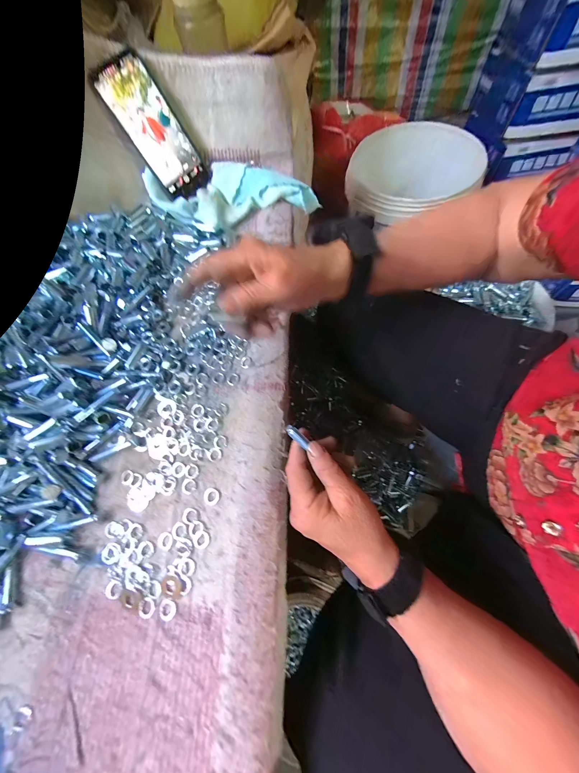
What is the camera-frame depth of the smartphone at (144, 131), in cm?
35.2
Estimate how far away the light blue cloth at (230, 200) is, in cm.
37.1
